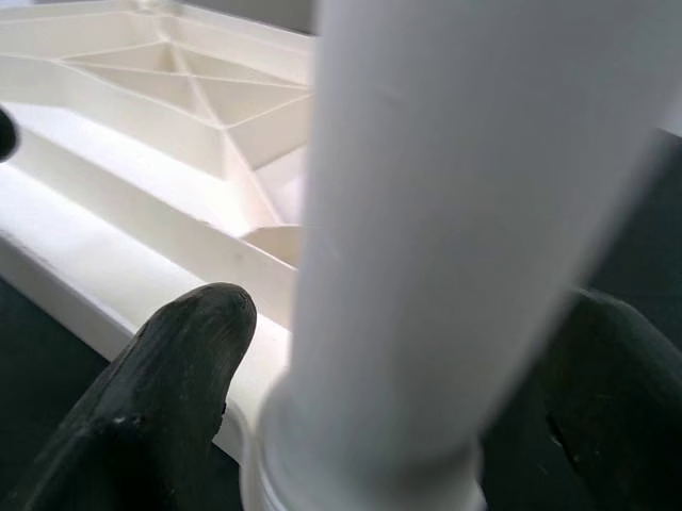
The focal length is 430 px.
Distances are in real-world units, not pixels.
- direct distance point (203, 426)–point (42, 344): 11.1 cm.
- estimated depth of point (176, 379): 6.3 cm.
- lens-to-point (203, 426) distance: 7.1 cm.
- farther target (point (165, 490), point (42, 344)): Point (42, 344).
